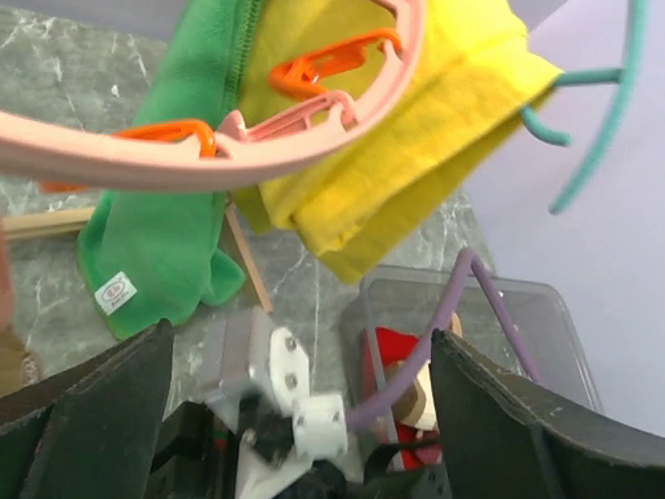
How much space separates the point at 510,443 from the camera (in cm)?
8.6

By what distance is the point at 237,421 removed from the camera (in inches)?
7.53

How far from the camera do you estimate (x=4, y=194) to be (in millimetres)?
474

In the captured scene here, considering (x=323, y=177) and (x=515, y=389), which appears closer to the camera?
(x=515, y=389)

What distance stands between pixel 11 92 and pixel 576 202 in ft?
2.518

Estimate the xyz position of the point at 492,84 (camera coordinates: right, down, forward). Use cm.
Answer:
(8.4, -8.6, 27.8)

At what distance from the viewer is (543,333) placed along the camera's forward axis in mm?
823

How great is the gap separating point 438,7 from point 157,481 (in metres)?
0.275

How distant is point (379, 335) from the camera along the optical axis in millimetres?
626

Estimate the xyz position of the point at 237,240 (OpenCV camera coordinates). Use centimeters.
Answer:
(-10.6, -1.0, 58.0)

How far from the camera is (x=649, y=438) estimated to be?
75 millimetres

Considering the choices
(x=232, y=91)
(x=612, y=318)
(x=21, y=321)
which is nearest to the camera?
(x=232, y=91)

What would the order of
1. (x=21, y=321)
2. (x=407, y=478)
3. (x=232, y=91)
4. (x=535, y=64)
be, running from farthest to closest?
(x=21, y=321), (x=232, y=91), (x=535, y=64), (x=407, y=478)

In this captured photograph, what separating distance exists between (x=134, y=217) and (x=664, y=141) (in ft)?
2.325

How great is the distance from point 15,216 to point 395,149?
362 mm

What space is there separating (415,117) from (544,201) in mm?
644

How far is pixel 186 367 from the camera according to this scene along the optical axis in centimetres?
50.5

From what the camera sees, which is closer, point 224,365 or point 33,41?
point 224,365

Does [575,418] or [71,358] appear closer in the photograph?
[575,418]

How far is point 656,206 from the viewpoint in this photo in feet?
2.440

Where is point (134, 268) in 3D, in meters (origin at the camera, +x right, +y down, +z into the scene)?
(-0.178, 0.017, 0.465)

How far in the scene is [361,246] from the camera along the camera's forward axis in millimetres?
393

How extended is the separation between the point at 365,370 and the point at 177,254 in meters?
0.253
